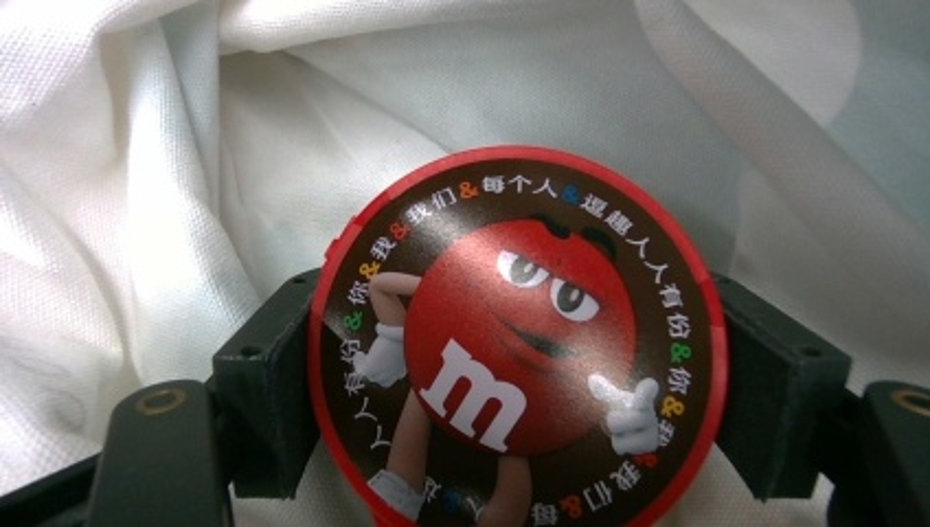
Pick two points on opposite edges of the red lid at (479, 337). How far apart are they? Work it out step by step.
Real size: about 6.2 cm
Endpoints: (310, 337), (724, 337)
Size in pixels = 724 - 310 = 414 px
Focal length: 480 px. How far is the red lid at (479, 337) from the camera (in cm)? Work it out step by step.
Depth = focal length * real size / size in pixels = 480 * 6.2 / 414 = 7.2 cm
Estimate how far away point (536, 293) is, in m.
0.071
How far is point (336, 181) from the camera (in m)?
0.155
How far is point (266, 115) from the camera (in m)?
0.161
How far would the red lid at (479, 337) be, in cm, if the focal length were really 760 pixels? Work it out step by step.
Depth = focal length * real size / size in pixels = 760 * 6.2 / 414 = 11.4 cm
